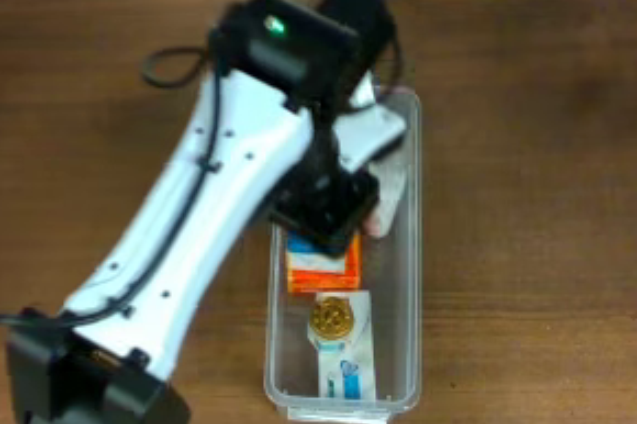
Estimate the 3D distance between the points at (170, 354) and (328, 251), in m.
0.231
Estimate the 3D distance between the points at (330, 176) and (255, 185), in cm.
14.9
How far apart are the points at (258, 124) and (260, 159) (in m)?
0.021
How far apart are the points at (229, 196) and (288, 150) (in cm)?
5.2
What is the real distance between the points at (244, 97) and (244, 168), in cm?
4.3
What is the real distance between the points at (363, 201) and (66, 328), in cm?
28.2
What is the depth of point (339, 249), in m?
0.754
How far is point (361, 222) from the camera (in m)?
0.763
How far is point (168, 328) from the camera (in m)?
0.547
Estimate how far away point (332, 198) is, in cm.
74.6
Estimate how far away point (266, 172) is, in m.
0.585
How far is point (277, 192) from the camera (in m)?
0.727
